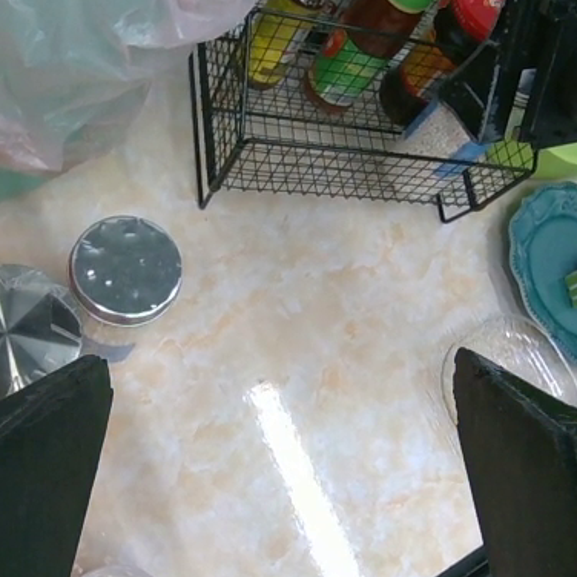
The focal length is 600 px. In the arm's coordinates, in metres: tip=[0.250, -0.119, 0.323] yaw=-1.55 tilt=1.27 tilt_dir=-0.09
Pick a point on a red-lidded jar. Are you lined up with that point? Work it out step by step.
Red-lidded jar: pixel (467, 20)
Where the gripper would land if lowered straight down: (131, 473)
Gap right in the image ≈ 0.191 m
Gap up in the image ≈ 0.311 m
Image right, in the arm's axes = (cos(yaw), sin(yaw)) = (cos(-1.55), sin(-1.55)) = (0.021, -1.000)
Image up, in the arm's axes = (-sin(yaw), cos(yaw)) = (1.000, 0.021)
Move = gap right × image right + gap up × image up = 0.191 × (0.021, -1.000) + 0.311 × (1.000, 0.021) = (0.315, -0.184) m
New position = tip + move = (0.250, -0.119) + (0.315, -0.184) = (0.565, -0.303) m
Distance to move = √(0.315² + (-0.184)²) = 0.365 m
Lined up (within 0.02 m)? 0.365 ≥ 0.02, so no
